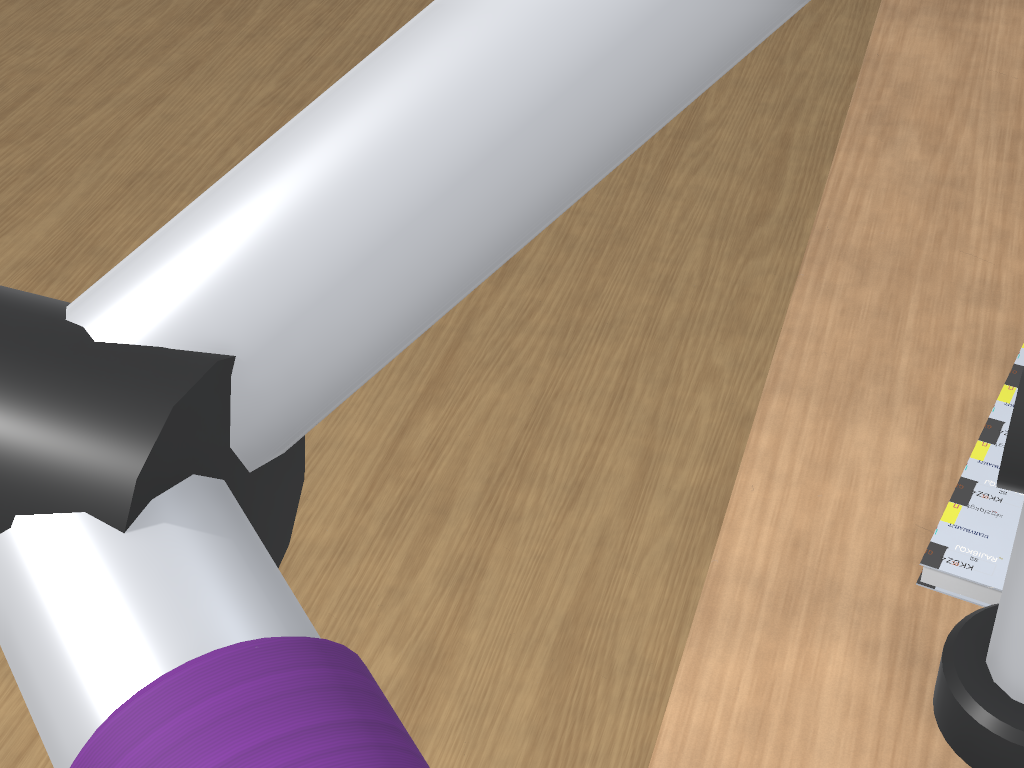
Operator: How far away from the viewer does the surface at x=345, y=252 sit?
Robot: 28.0 cm
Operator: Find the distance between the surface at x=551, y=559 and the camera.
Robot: 188.9 cm
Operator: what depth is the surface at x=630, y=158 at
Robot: 267.4 cm
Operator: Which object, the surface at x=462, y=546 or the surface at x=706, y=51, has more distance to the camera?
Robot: the surface at x=462, y=546
